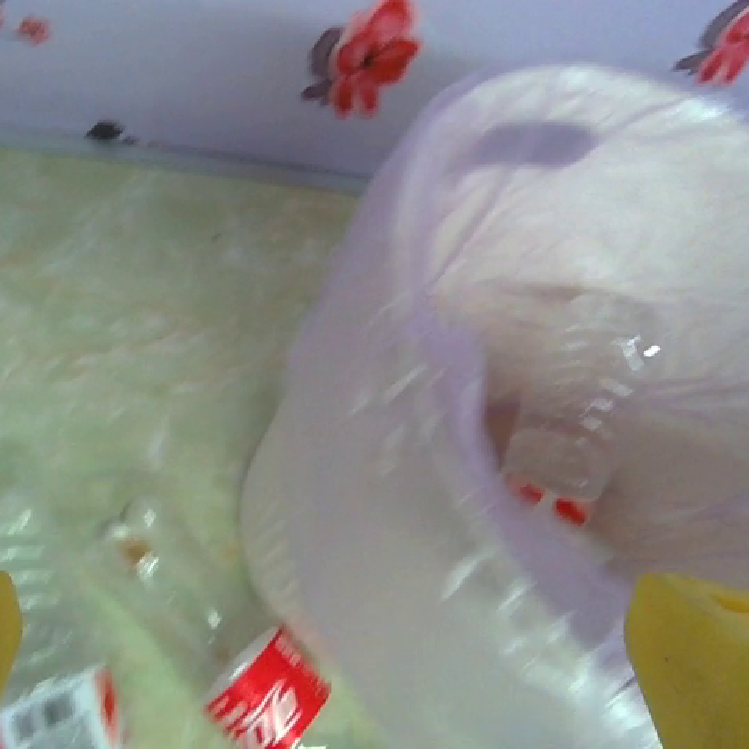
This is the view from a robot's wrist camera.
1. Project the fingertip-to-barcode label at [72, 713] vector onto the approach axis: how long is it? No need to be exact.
109mm
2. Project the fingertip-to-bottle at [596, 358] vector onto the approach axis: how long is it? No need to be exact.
264mm
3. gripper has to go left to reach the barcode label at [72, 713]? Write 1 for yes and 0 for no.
1
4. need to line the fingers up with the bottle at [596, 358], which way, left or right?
Right
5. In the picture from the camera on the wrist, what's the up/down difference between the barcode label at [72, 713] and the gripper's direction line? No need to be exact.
Down: 220mm
